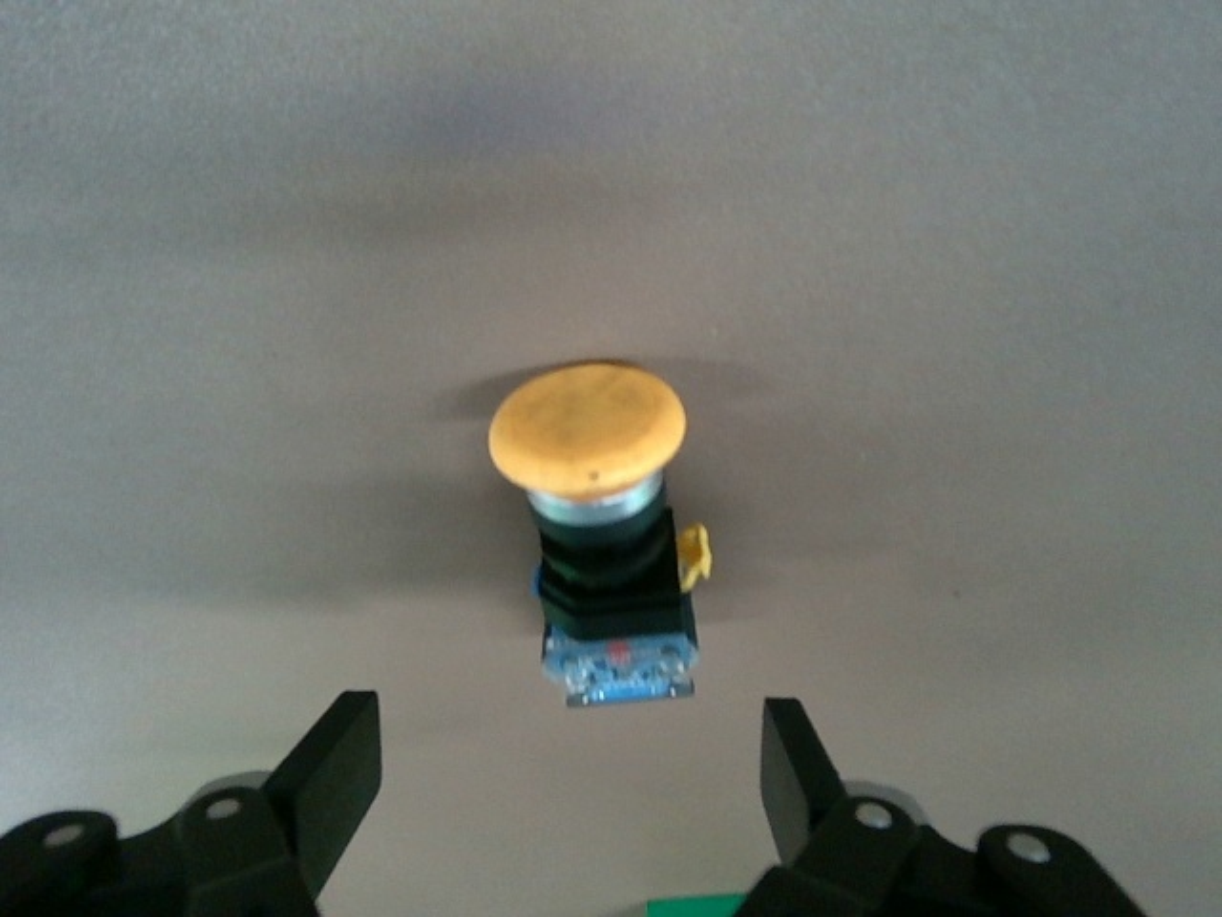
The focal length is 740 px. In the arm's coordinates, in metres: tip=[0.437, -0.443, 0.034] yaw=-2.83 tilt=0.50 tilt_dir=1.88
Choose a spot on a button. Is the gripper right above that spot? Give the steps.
Button: pixel (596, 539)
Spot straight below the gripper: (573, 693)
Error right in the image ≈ 0.007 m
Error up in the image ≈ 0.048 m
Image right, in the arm's axes = (cos(yaw), sin(yaw)) = (cos(-2.83), sin(-2.83)) = (-0.952, -0.307)
Image up, in the arm's axes = (-sin(yaw), cos(yaw)) = (0.307, -0.952)
Move = error right × image right + error up × image up = 0.007 × (-0.952, -0.307) + 0.048 × (0.307, -0.952) = (0.008, -0.048) m
Goal = tip + move = (0.437, -0.443) + (0.008, -0.048) = (0.445, -0.491) m
Distance to move = √(0.008² + (-0.048)²) = 0.049 m
Lined up (within 0.02 m)? 0.049 ≥ 0.02, so no
